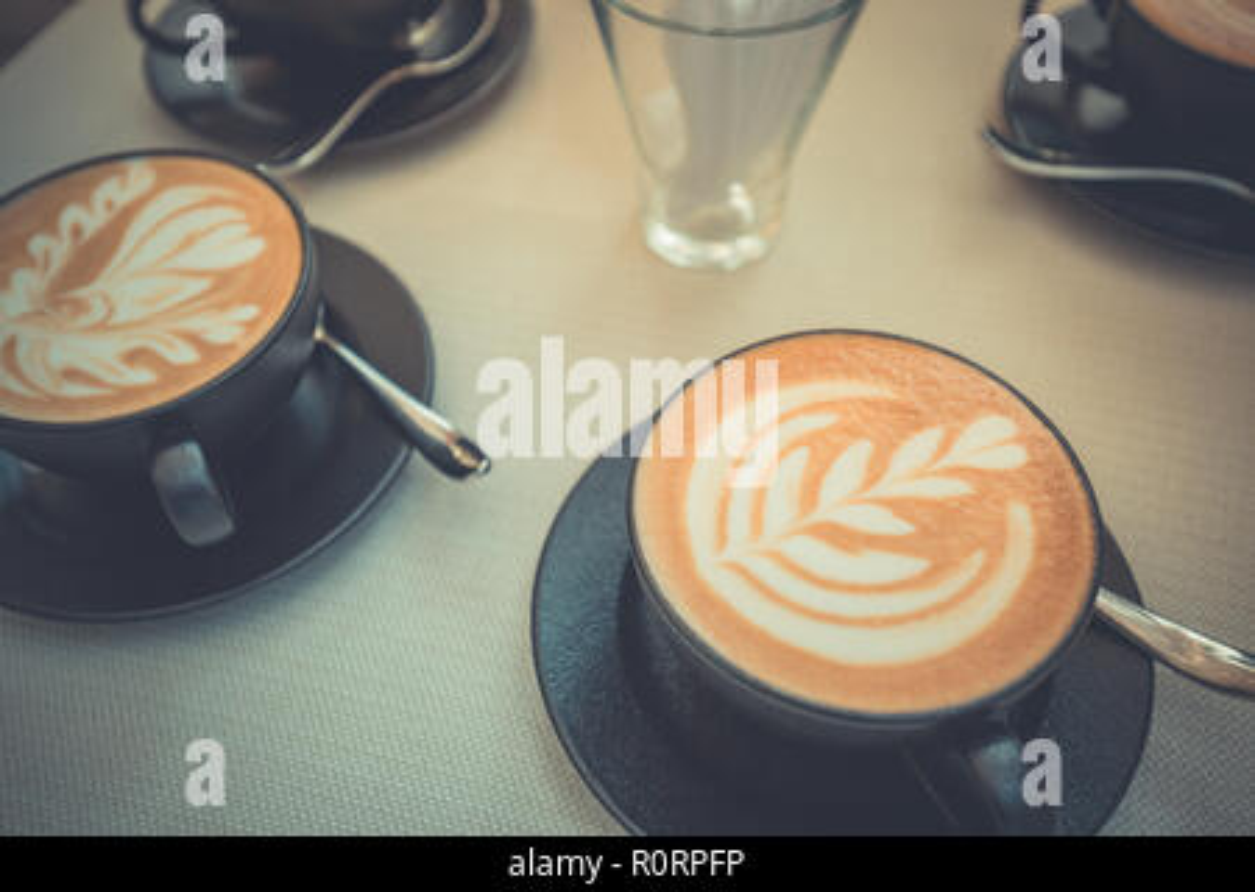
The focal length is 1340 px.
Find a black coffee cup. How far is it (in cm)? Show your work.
Position in the image: (930, 740)
Endpoints: (640, 589), (1052, 812)
Apparent size = √((1052 − 640)² + (812 − 589)²) = 468 px
True size ≈ 10.1 cm
Distance from the camera = focal length × true size / apparent size = 1340 × 10.1 / 468 = 28.9 cm
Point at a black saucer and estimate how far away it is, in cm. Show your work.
Position in the image: (785, 804)
Endpoints: (539, 670), (1130, 770)
Apparent size = √((1130 − 539)² + (770 − 670)²) = 599 px
True size ≈ 14.3 cm
Distance from the camera = focal length × true size / apparent size = 1340 × 14.3 / 599 = 32.0 cm
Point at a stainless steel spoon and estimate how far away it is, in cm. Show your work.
Position in the image: (414, 416)
Endpoints: (316, 330), (481, 475)
Apparent size = √((481 − 316)² + (475 − 330)²) = 220 px
True size ≈ 6.0 cm
Distance from the camera = focal length × true size / apparent size = 1340 × 6.0 / 220 = 36.5 cm
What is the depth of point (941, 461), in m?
0.327
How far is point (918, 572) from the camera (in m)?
0.310
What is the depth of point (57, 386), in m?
0.347
